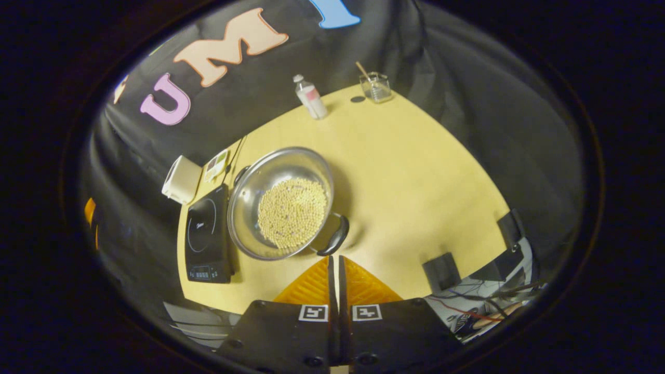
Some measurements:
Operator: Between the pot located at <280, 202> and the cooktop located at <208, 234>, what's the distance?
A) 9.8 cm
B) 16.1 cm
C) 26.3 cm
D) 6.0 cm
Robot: C)
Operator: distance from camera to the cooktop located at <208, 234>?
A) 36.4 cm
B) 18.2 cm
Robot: A)
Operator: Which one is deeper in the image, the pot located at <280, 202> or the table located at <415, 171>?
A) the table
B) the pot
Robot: B)
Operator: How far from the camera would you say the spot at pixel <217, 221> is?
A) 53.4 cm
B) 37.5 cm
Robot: B)
